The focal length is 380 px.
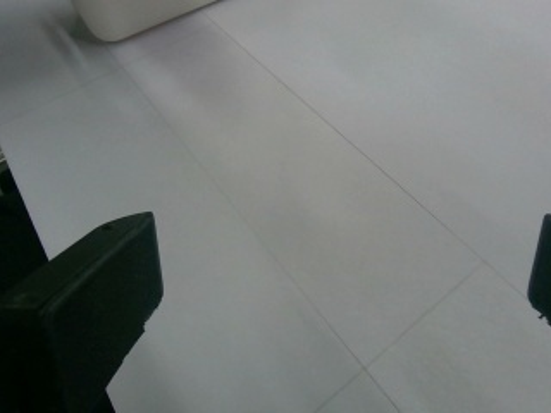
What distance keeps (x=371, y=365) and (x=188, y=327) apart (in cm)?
9.9

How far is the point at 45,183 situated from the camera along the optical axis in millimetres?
274

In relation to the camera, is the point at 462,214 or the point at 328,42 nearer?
the point at 462,214

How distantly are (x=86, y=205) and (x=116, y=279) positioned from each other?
0.212m

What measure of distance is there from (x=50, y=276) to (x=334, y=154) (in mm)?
213

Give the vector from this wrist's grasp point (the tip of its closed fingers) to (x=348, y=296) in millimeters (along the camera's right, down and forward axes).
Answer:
(22, 44, 93)

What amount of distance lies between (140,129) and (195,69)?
0.240 feet

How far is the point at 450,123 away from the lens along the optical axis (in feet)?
0.851

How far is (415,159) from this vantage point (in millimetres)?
246

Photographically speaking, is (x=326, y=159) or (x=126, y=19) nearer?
(x=326, y=159)

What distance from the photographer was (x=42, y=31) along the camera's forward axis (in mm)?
373

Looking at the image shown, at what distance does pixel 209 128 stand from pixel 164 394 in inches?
7.00

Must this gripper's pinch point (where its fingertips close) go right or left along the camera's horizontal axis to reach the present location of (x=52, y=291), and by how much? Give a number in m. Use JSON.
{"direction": "left", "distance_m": 0.052}

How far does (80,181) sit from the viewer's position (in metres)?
0.271

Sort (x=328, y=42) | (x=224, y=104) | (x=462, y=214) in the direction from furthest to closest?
(x=328, y=42) → (x=224, y=104) → (x=462, y=214)

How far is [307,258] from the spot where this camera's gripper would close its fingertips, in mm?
111

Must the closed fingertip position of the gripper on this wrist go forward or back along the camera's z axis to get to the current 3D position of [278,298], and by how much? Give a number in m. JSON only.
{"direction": "forward", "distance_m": 0.098}

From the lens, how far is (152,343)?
0.676 feet

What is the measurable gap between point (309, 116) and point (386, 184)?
8.1 centimetres

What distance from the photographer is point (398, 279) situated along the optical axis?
0.205 metres

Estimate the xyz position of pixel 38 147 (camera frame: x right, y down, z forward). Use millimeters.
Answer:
(-175, -44, 293)

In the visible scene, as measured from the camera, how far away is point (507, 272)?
0.651 feet

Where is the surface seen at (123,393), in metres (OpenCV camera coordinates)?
(-0.076, 0.094, 0.195)

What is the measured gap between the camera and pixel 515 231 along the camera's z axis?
21.0cm

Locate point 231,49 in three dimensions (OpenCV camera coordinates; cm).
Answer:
(-3.7, -13.7, 33.0)

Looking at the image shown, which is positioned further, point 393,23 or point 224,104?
point 393,23

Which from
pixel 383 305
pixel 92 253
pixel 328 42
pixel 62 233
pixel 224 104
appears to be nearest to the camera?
pixel 92 253
